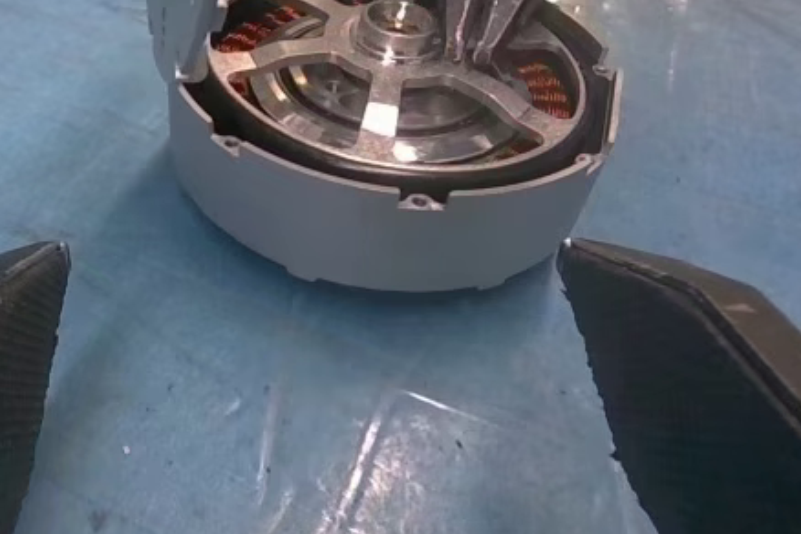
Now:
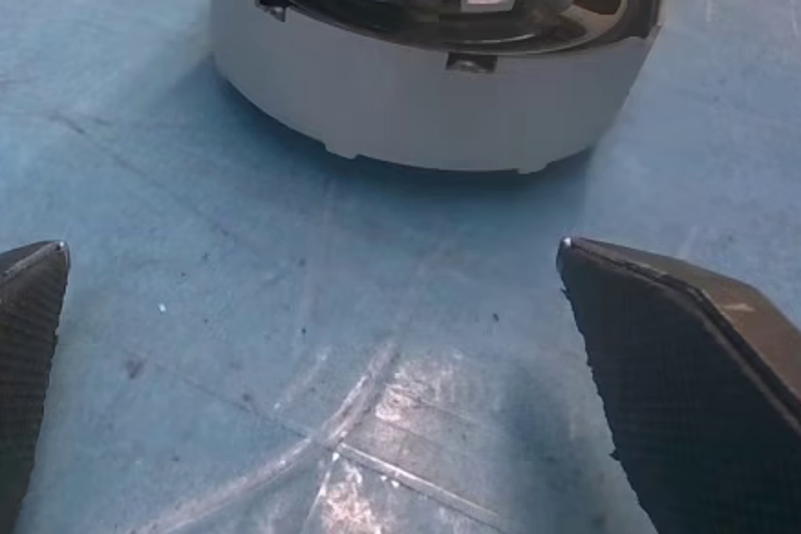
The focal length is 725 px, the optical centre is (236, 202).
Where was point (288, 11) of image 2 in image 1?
[242, 144]
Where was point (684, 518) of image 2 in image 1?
on the gripper
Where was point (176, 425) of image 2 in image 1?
out of view
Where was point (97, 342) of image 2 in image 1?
[61, 493]
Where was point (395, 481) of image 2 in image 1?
out of view
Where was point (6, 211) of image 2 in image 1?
out of view
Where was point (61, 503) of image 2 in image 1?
out of view
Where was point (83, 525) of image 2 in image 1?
out of view
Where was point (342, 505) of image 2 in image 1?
out of view
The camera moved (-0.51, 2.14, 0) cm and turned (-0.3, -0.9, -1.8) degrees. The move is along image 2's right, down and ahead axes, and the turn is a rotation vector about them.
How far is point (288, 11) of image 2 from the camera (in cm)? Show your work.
Match in image 1: (242, 144)
Lens distortion: small
With the camera's turn undone = (242, 144) rotated by (0.3, 0.9, 1.8) degrees = (255, 141)
Parallax in y = 141 − 11 = 130 px
Pixels from centre = 141 − 202 = -61 px
Depth = (focal length × move down − pixels from centre × move ahead) / parallax = (725 × 2.14 − (-61) × 0) / 130 = (1551.5 − 0) / 130 = 1551.5 / 130 = 11.9 cm
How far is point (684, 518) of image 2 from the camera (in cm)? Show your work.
Match in image 1: it moves with the camera, so can't triangulate
Depth ≈ 7.4 cm
